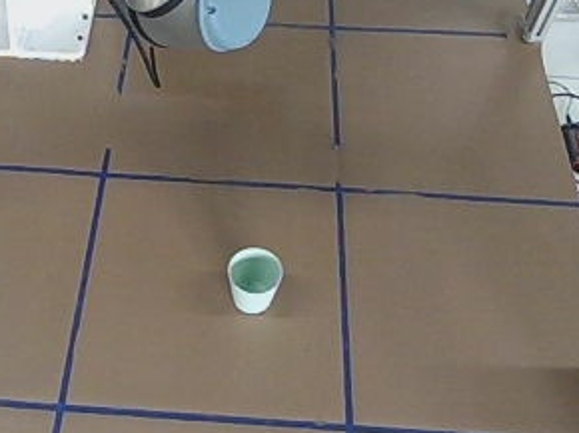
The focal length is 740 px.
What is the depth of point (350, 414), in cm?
101.8
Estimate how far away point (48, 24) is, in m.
1.437
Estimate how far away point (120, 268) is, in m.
1.151
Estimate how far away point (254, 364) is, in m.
1.059
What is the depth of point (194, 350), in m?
1.071
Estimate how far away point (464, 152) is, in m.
1.289
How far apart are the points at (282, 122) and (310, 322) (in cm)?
39.2
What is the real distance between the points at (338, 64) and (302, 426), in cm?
70.3
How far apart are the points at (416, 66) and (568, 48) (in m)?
0.421
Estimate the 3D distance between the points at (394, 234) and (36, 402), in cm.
60.8
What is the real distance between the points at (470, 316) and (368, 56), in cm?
55.7
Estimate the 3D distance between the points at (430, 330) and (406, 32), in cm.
64.4
